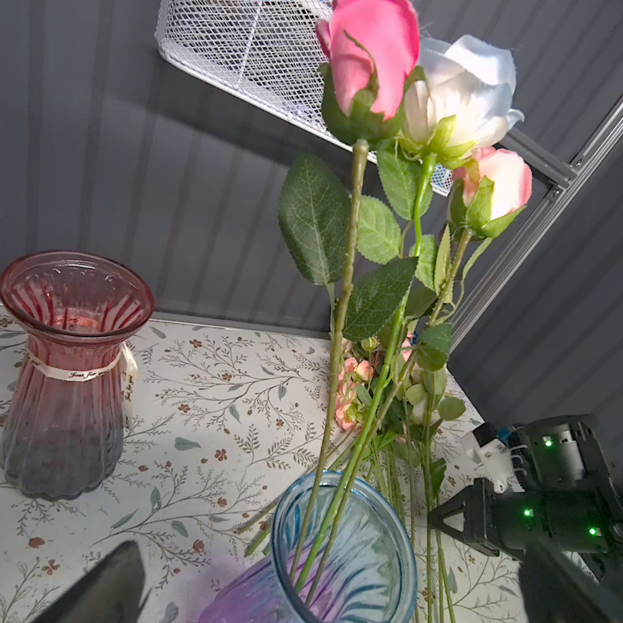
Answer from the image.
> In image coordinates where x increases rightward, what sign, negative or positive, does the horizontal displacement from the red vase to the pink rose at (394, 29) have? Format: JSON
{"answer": "positive"}
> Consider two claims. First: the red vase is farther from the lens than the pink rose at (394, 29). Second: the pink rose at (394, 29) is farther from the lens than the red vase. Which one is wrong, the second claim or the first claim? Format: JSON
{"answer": "the second claim"}
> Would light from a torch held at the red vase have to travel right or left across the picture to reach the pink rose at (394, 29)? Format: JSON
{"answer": "right"}
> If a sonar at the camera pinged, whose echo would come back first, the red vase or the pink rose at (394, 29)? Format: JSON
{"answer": "the pink rose"}
